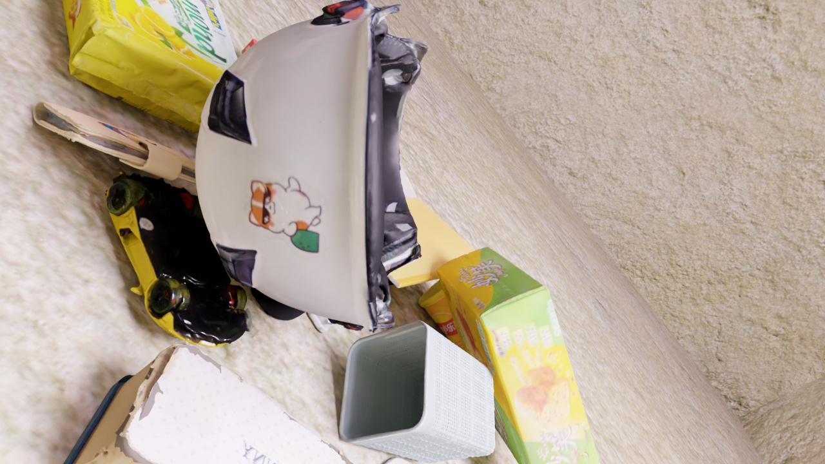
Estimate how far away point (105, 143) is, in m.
0.43
